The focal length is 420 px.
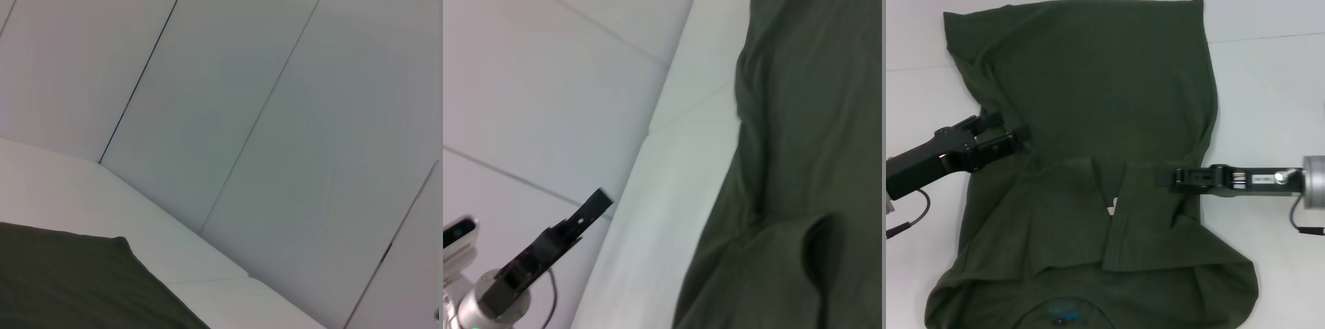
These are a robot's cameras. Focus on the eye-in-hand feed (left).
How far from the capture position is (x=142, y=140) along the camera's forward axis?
3.885 feet

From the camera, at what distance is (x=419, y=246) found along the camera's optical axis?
81.4 cm

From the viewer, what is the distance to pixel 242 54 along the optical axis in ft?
3.523

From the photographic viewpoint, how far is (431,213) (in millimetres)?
815

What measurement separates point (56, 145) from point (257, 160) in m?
0.529

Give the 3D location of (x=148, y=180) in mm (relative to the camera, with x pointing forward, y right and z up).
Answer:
(1154, -182, -39)

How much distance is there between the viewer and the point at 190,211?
107.7 centimetres

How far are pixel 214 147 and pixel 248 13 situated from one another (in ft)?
1.166

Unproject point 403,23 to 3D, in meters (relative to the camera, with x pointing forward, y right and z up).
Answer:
(0.896, 0.400, 0.306)

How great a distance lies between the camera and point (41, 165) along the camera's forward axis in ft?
3.051

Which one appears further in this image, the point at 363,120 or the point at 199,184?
the point at 199,184

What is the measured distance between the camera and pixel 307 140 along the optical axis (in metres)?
0.958

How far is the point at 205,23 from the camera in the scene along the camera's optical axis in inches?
44.94

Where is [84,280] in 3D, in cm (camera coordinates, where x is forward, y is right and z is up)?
(53.1, -16.5, -14.3)

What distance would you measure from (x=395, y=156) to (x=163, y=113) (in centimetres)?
60.8

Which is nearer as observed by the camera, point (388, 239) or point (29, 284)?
point (29, 284)

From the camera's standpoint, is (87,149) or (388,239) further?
(87,149)

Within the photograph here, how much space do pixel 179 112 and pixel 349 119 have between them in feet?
1.483

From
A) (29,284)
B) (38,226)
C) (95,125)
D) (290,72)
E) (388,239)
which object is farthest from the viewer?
(95,125)

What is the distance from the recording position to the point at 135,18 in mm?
1119

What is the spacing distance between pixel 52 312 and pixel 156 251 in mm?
339

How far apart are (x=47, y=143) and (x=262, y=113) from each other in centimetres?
55.5

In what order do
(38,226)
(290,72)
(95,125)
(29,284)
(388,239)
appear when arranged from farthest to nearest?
(95,125), (290,72), (388,239), (38,226), (29,284)
